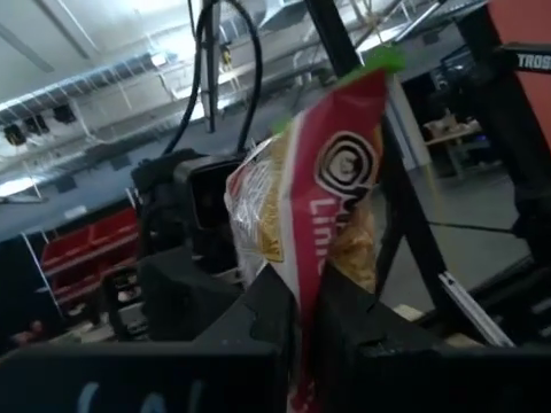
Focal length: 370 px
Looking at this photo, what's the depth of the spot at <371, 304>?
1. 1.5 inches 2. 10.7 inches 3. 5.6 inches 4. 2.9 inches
4
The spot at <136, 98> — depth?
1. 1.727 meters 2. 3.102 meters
2
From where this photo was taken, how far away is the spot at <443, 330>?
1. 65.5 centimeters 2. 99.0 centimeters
1
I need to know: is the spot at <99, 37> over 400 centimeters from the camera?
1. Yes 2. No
2
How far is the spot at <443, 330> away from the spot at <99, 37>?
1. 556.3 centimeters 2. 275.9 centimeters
2
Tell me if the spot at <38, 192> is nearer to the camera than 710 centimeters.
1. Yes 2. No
1
